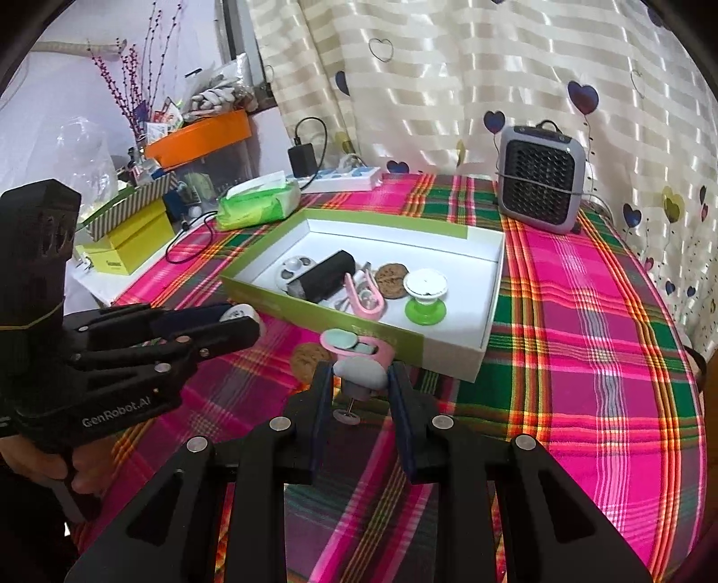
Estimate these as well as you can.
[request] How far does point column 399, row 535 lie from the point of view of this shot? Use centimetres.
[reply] I'd say 10.2 centimetres.
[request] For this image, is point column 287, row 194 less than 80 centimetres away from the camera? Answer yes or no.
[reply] yes
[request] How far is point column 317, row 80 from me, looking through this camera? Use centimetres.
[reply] Maybe 40.9 centimetres.
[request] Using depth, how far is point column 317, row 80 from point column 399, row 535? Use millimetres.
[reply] Straight line: 639 millimetres.
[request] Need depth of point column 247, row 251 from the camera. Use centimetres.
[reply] Roughly 27.2 centimetres from the viewpoint.
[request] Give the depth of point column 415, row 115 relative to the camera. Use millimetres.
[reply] Estimated at 417 millimetres.
